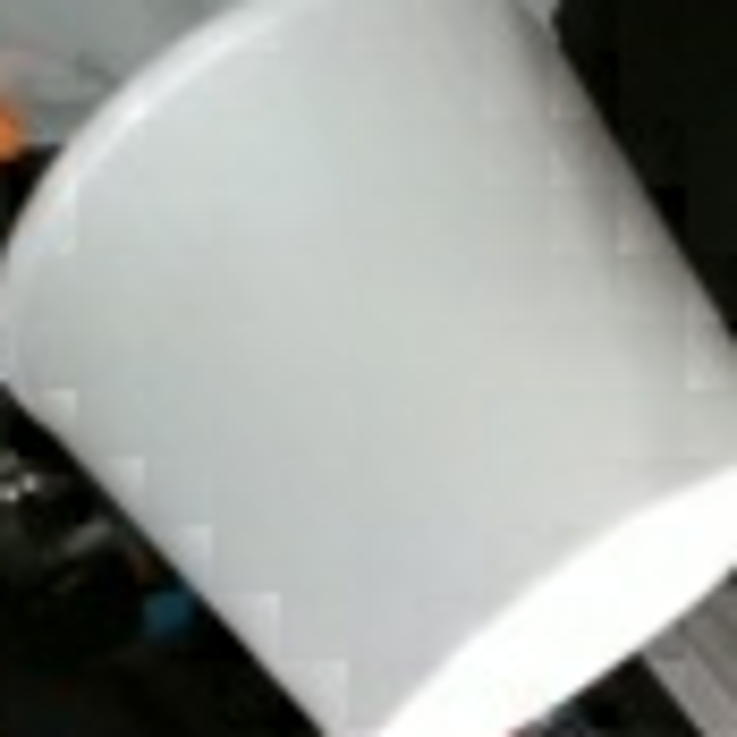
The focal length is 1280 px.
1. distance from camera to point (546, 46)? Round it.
approximately 0.34 m
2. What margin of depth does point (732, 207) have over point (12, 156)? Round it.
approximately 0.22 m
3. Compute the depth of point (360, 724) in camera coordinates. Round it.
approximately 0.28 m
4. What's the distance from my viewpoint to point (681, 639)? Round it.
approximately 0.53 m
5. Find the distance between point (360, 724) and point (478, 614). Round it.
approximately 0.04 m
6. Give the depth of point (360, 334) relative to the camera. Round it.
approximately 0.28 m
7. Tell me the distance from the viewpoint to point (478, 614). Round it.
approximately 0.26 m
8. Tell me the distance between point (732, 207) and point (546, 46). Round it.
approximately 0.40 m
